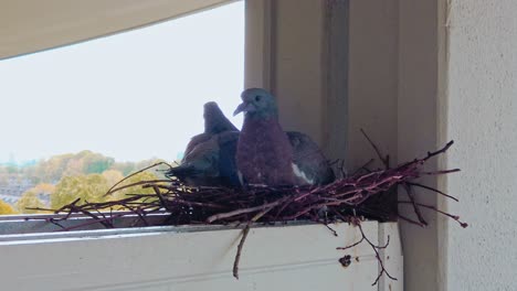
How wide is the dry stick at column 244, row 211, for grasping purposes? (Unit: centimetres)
about 0.7 cm

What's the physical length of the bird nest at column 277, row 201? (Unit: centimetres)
about 73.9 cm

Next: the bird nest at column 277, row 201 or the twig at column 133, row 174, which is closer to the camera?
the bird nest

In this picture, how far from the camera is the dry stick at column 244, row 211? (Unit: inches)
about 54.9 in

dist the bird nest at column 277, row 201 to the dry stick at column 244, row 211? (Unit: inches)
about 3.5 in

